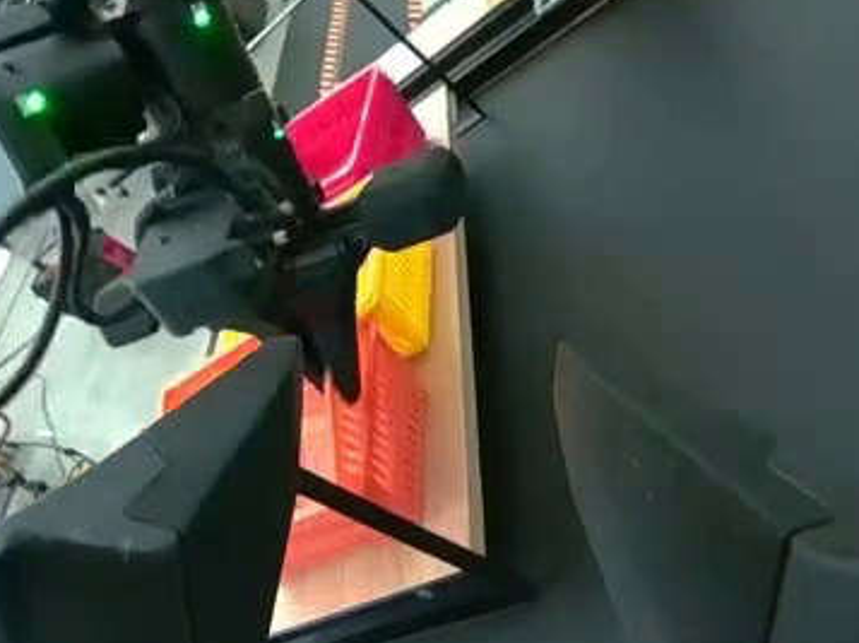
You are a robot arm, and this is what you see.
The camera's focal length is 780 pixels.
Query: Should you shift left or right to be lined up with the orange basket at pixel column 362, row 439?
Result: left
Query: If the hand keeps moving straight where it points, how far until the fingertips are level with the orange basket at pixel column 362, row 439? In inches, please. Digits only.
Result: 9.4
